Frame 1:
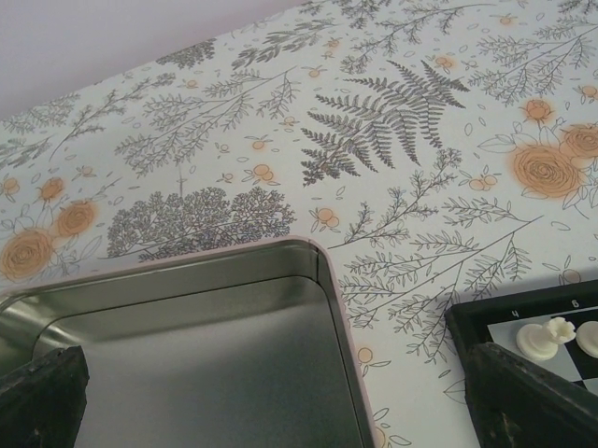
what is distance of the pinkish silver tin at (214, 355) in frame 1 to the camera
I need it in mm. 231
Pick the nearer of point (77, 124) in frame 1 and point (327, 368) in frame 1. point (327, 368) in frame 1
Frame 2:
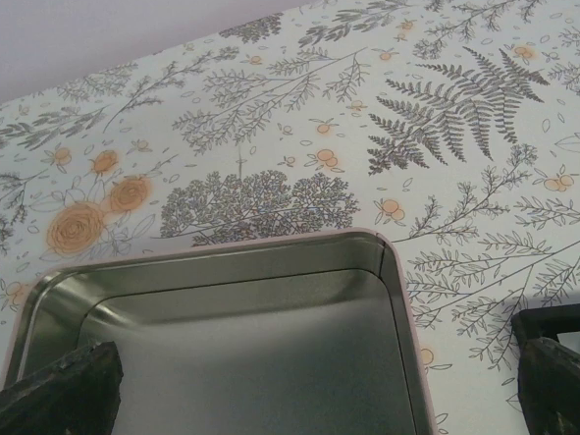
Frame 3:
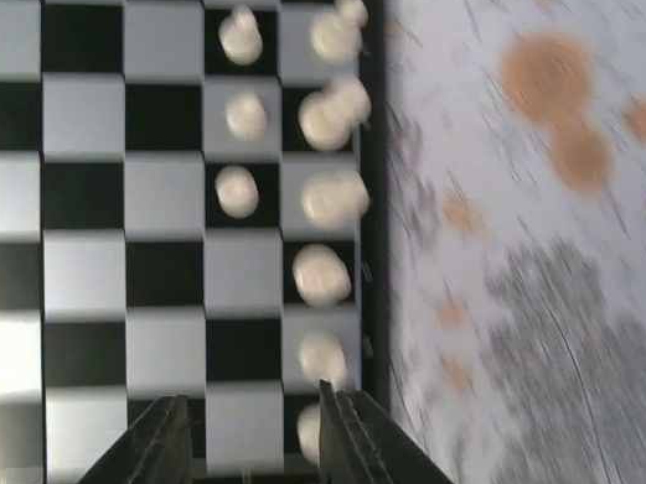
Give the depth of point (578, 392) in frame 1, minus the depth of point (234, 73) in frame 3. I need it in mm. -144
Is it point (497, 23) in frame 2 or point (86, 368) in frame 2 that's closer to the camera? point (86, 368) in frame 2
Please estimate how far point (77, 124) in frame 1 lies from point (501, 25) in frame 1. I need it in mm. 377
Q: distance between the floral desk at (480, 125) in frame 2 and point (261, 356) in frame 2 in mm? 214
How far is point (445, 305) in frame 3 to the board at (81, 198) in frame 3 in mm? 167
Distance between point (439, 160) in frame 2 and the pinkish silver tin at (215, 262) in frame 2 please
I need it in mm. 166
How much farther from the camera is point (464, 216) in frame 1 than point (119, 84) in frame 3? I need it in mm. 68
